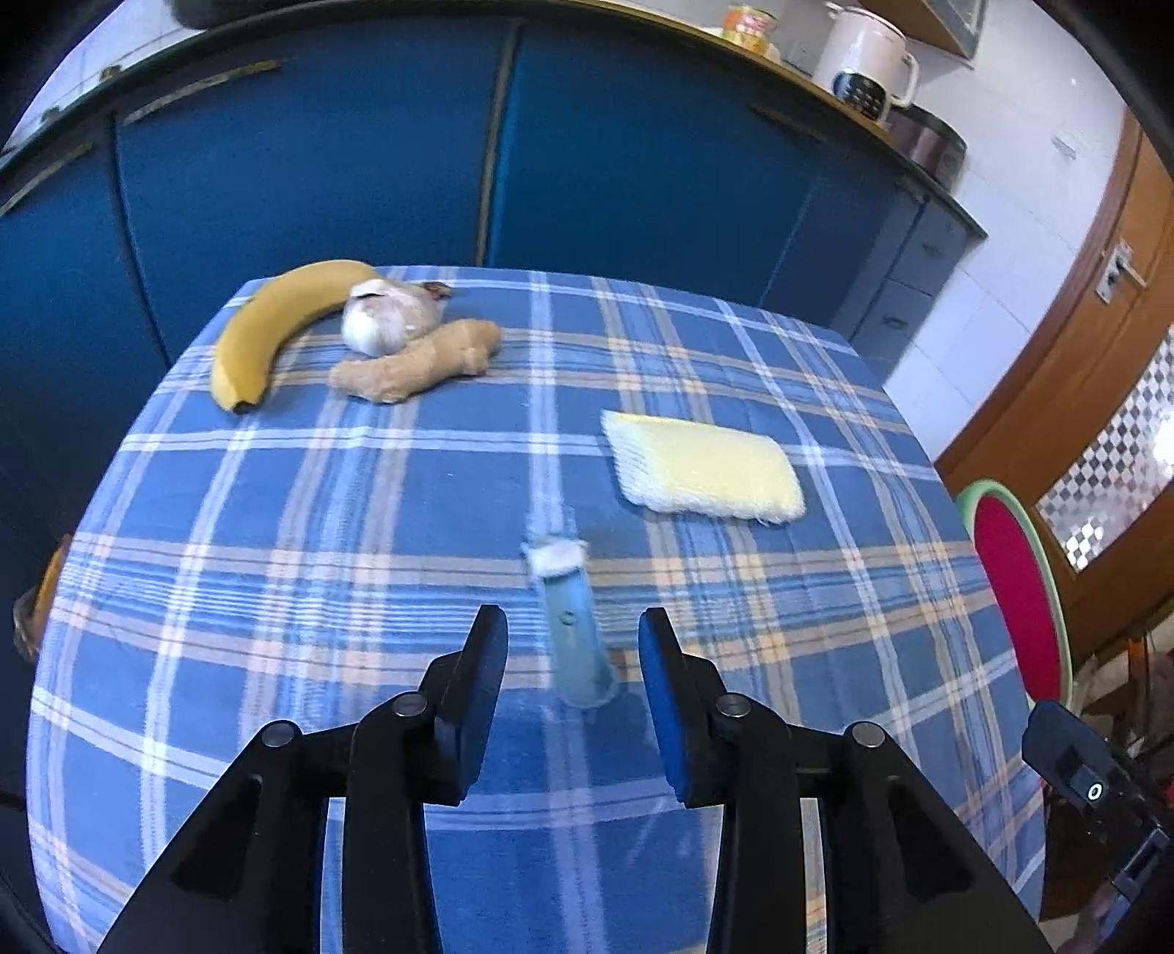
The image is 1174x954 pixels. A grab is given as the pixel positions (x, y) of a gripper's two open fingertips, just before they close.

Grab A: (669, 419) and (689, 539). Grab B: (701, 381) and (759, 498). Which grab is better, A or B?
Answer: A

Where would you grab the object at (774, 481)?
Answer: [[717, 423], [762, 557]]

